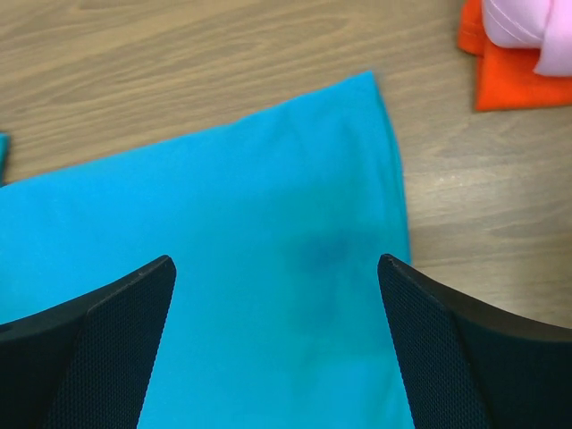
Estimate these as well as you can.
Q1. what is the distance from camera to the spot at pixel [225, 319] minus the distance to the spot at pixel [438, 305]
A1. about 193 millimeters

Q2. the depth at the spot at pixel [469, 244]?
A2. about 238 millimeters

Q3. distance camera the spot at pixel [69, 104]
A3. about 315 millimeters

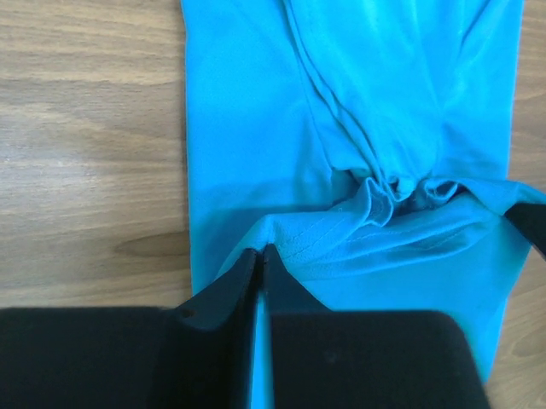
Q4. what is the distance from camera to the spot at pixel [378, 296] minus the distance to the spot at pixel [10, 193]
A4. about 71 millimeters

Q5. the depth at the spot at pixel [477, 176]?
A5. about 241 millimeters

Q6. distance camera the spot at pixel [459, 296]
A6. about 238 millimeters

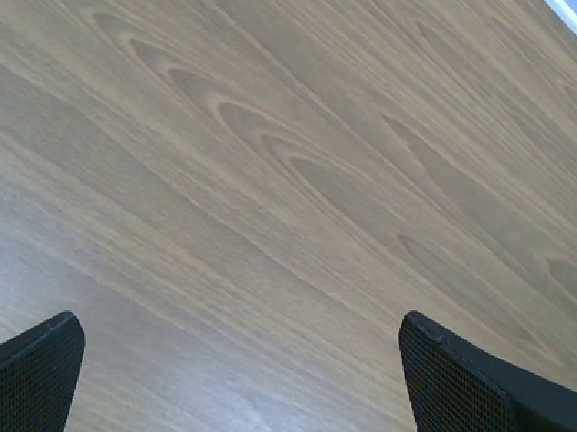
Q7. the depth at the spot at pixel [357, 341]?
A7. about 359 millimeters

Q8. distance camera the spot at pixel [92, 165]
A8. about 300 millimeters

